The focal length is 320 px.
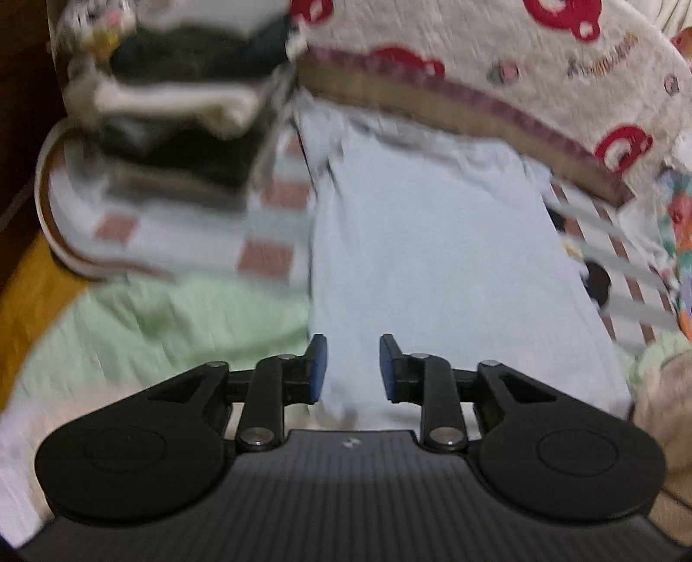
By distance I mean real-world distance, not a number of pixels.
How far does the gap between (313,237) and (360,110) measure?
0.421 metres

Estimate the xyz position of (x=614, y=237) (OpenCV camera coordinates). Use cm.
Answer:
(75.4, -8.6, 68.2)

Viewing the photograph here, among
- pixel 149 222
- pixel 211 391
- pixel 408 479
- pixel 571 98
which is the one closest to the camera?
pixel 408 479

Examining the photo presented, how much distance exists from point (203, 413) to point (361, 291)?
0.343m

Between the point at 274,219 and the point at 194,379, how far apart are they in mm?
377

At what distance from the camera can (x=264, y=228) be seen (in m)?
0.430

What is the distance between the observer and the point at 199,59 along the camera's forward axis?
0.987ft

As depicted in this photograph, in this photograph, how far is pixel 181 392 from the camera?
0.253 feet

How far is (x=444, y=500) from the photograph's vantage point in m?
0.042

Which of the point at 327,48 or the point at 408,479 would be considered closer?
the point at 408,479

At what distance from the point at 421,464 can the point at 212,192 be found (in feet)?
1.549

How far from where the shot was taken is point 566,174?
2.428 feet

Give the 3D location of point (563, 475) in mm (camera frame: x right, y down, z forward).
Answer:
(40, 39, 40)

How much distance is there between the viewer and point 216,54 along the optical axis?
307 mm

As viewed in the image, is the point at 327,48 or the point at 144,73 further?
the point at 327,48

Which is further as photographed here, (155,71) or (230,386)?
(155,71)

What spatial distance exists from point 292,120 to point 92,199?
41.4 cm

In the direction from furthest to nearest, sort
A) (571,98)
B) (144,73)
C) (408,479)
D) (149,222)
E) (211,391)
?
(571,98) > (149,222) > (144,73) > (211,391) > (408,479)

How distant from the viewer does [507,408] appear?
0.066 metres

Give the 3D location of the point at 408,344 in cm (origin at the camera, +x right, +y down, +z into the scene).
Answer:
(7.1, 9.2, 37.6)

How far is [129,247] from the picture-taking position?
360 millimetres

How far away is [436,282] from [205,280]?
30.7 cm

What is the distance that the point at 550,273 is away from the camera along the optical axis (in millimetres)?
515
